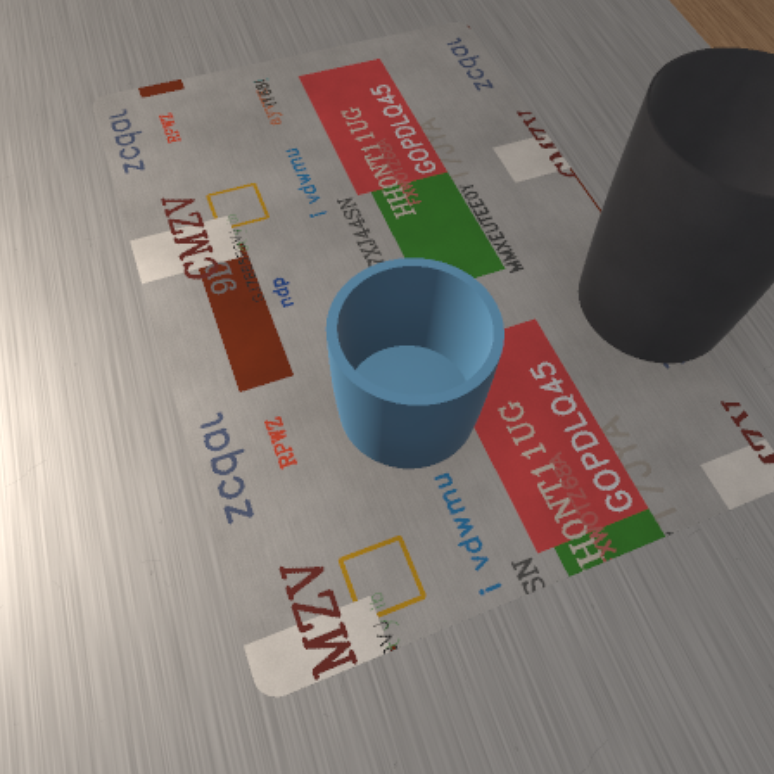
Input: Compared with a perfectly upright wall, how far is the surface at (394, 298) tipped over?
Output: 1 deg
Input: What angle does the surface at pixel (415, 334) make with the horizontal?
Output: 87 deg
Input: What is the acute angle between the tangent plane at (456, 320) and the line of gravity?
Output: 1 deg
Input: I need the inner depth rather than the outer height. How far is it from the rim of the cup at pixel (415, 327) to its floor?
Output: 61 mm
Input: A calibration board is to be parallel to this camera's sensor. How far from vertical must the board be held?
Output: 60 deg
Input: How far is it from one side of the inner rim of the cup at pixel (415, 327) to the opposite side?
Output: 66 mm
